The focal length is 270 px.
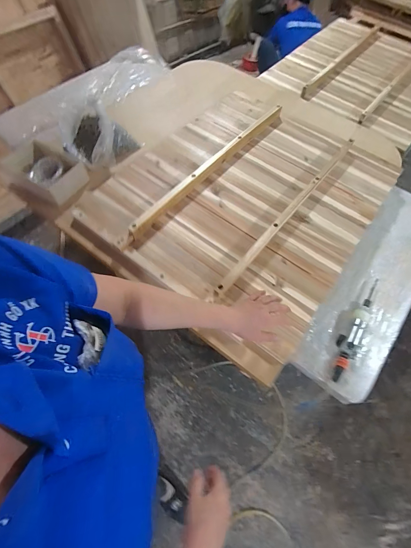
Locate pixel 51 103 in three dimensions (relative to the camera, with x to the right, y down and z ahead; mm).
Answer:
(-597, -664, 1045)

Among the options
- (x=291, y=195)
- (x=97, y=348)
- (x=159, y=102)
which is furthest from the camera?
(x=159, y=102)

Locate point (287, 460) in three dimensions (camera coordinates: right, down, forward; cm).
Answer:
(36.9, 83.4, 117.7)

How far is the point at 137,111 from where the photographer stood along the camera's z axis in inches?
42.64

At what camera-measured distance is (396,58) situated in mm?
1355

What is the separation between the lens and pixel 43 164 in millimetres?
796

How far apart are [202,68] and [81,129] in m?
0.578

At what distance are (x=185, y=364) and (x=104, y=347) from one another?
1117 mm

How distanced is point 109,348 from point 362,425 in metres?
1.462

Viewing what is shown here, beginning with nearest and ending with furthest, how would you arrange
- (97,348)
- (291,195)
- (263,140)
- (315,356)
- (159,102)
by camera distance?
(97,348) < (315,356) < (291,195) < (263,140) < (159,102)

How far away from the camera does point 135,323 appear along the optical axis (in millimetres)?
470

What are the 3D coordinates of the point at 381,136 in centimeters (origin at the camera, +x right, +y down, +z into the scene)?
(70.5, -55.2, 107.0)

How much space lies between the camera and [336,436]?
123.5 centimetres

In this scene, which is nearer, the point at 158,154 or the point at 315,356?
the point at 315,356

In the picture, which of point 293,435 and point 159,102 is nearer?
point 159,102

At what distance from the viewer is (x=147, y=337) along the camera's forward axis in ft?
4.540

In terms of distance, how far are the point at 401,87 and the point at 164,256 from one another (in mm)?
1376

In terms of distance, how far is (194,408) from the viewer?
1.250 m

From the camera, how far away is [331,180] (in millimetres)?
878

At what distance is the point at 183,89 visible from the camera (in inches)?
41.39

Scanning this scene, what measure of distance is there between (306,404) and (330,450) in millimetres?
203

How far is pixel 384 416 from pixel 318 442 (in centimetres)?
36.9

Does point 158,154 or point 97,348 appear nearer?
point 97,348
